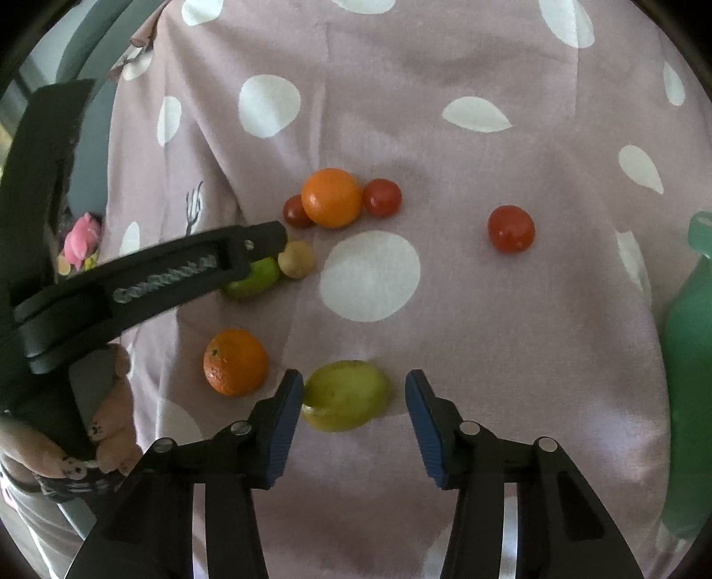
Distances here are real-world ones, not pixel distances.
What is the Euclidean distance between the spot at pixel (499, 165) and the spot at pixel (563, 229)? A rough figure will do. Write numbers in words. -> Seventy-one millimetres
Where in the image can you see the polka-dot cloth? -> (445, 312)
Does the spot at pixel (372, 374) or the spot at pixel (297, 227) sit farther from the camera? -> The spot at pixel (297, 227)
